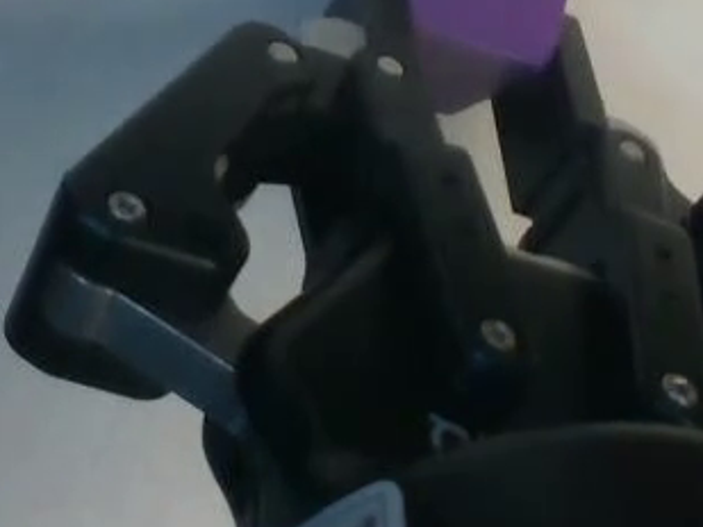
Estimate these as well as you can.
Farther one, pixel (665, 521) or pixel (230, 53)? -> pixel (230, 53)
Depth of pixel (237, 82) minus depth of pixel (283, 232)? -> -12.7 centimetres
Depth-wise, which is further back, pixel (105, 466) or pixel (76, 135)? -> pixel (105, 466)
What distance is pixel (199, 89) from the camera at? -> 17.8 centimetres
